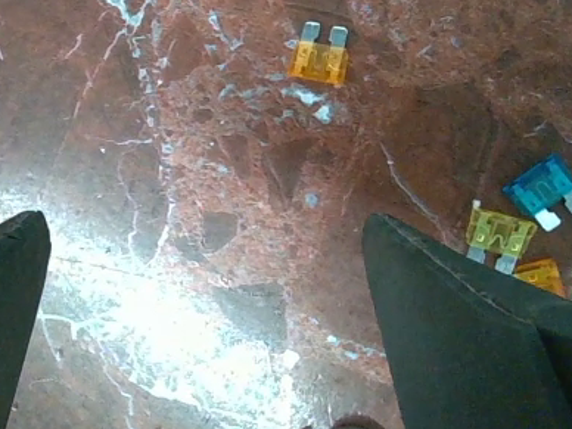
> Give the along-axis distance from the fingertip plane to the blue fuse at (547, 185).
Roughly 24 mm ahead of the tips.
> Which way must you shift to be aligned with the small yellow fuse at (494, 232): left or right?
The small yellow fuse at (494, 232)? right.
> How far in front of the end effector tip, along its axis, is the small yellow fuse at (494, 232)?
Estimated 16 mm.
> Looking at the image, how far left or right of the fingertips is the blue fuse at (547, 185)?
I'd say 110 mm to the right.
